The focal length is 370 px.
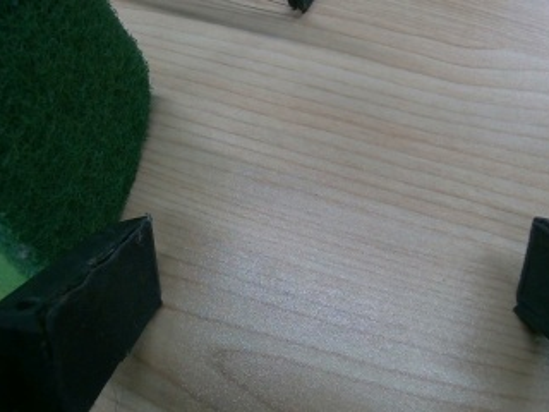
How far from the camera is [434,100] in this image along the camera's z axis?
121 millimetres

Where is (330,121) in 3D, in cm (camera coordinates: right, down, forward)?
(1.8, -2.8, 12.0)

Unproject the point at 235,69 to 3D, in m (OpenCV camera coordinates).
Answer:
(-0.013, -0.048, 0.134)

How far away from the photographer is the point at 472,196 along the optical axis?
10.4 cm

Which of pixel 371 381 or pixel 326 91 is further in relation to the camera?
pixel 326 91

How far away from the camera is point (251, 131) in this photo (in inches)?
4.74

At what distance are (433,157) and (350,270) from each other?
0.045 metres

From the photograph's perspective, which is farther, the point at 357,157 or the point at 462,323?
the point at 357,157

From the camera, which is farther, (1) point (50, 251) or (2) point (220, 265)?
(2) point (220, 265)

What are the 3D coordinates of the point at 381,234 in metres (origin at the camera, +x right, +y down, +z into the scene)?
(0.030, 0.008, 0.101)

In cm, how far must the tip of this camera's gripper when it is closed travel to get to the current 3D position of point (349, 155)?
2.3

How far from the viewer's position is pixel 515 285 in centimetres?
9.2

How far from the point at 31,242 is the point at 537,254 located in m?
0.098

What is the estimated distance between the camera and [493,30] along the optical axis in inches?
5.27

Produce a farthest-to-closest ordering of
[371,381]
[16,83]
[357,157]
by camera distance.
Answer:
[357,157] → [371,381] → [16,83]

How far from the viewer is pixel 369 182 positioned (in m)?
0.109

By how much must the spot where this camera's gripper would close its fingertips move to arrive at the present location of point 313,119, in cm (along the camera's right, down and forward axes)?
(-0.5, -3.5, 0.9)

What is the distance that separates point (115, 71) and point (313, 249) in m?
0.068

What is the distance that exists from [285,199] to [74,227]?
0.053 metres

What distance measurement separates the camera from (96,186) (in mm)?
93

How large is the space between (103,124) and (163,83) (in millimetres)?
46

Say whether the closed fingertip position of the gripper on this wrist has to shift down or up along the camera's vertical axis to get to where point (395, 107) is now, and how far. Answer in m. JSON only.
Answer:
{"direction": "up", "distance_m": 0.039}

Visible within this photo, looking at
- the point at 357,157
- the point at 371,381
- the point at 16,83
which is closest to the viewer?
the point at 16,83

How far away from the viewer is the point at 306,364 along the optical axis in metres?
0.088

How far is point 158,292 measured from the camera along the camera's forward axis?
9.4 cm

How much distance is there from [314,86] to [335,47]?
0.021 m

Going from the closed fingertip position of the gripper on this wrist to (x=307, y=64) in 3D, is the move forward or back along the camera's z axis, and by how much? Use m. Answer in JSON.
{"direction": "forward", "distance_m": 0.021}
